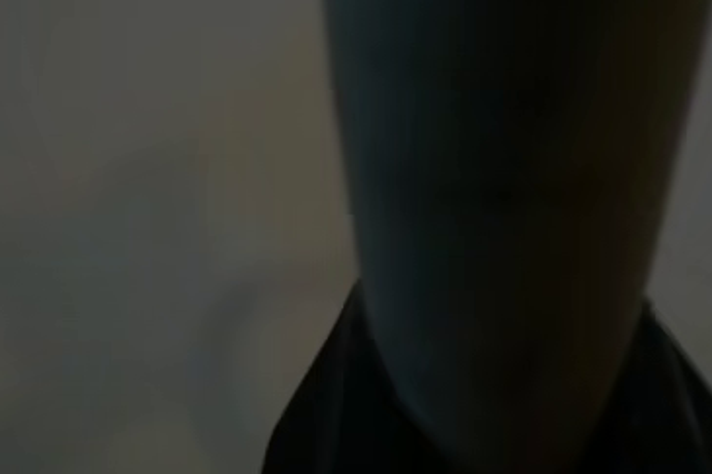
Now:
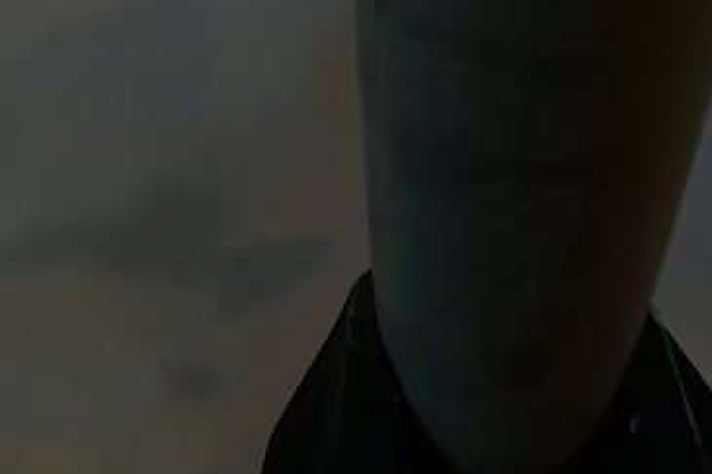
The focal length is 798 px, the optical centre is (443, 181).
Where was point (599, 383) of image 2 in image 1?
on the gripper
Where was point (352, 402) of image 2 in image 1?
on the gripper
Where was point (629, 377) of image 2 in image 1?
on the gripper
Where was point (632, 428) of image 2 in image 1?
on the gripper
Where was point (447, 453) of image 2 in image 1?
on the gripper
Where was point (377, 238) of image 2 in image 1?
on the gripper
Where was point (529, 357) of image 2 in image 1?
on the gripper
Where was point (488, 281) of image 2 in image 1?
on the gripper
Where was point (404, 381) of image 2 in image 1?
on the gripper
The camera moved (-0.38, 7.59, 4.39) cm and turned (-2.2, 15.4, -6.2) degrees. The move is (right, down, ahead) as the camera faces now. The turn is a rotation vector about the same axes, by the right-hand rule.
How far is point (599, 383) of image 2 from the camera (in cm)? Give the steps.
Same point in image 1: it moves with the camera, so can't triangulate
Depth ≈ 6.9 cm
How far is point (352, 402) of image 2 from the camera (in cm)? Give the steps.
Same point in image 1: it moves with the camera, so can't triangulate
Depth ≈ 6.7 cm
